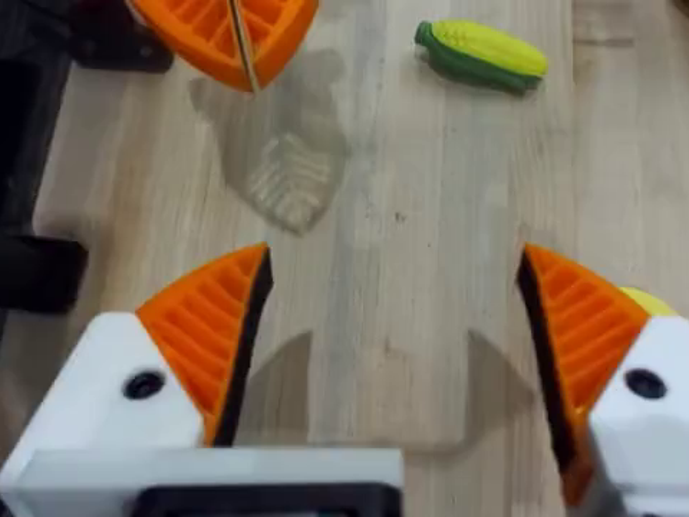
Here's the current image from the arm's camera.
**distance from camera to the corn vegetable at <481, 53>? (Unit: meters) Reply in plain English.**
The distance from the camera to the corn vegetable at <481, 53> is 0.34 m.

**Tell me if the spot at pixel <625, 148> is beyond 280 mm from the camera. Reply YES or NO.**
YES.

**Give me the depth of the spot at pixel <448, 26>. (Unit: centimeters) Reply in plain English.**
Looking through the camera, the spot at pixel <448, 26> is about 35 cm away.

